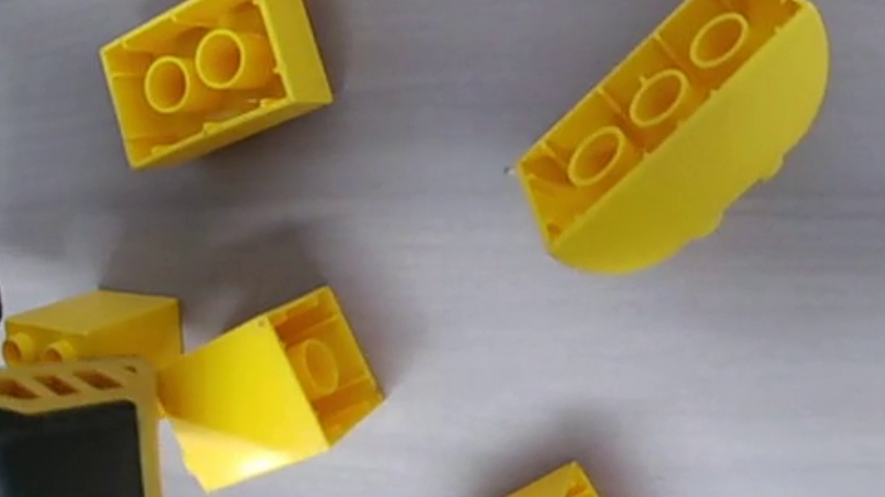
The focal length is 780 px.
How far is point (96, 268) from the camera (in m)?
0.22
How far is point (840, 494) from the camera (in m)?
0.14
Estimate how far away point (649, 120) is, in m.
0.13
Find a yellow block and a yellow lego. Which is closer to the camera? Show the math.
Yellow block: at (272, 393), depth ≈ 16.3 cm
Yellow lego: at (699, 118), depth ≈ 11.5 cm
Compare the depths: 11.5 < 16.3
Answer: yellow lego
